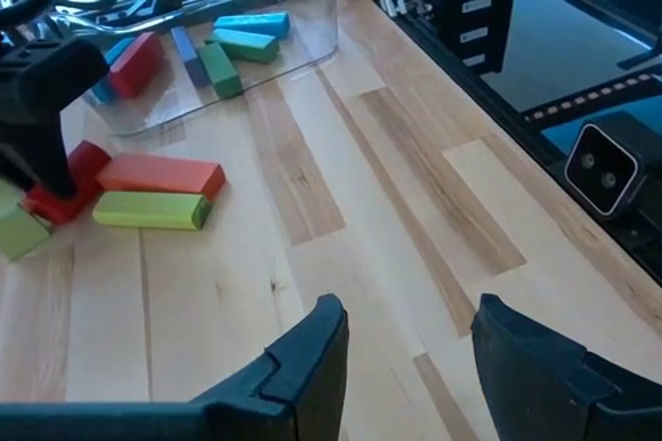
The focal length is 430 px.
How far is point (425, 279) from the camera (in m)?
0.252
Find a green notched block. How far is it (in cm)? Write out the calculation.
Position in the image: (253, 47)
Endpoints: (205, 40), (278, 50)
Size in pixels = √((278 − 205)² + (50 − 40)²) = 74 px
Physical size ≈ 7.1 cm
Distance from the camera = focal length × physical size ÷ size in pixels = 430 × 7.1 ÷ 74 = 41.3 cm
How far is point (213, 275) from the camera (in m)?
0.268
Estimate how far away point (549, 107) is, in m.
1.671
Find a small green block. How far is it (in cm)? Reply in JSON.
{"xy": [13, 232], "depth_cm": 28.3}
